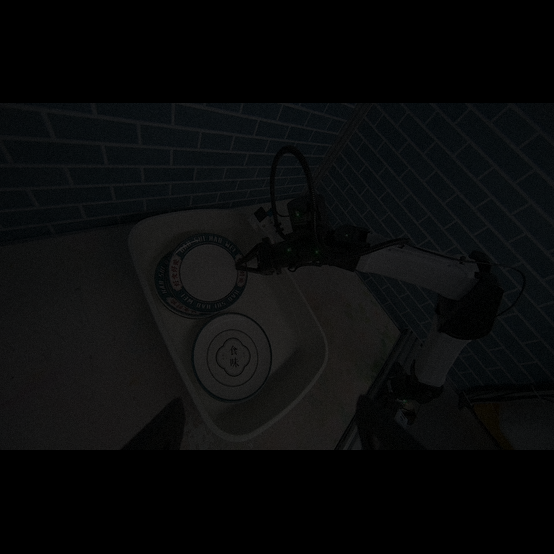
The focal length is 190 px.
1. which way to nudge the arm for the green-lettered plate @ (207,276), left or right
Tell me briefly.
The green-lettered plate @ (207,276)? left.
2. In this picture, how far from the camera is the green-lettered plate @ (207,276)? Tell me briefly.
484 mm.
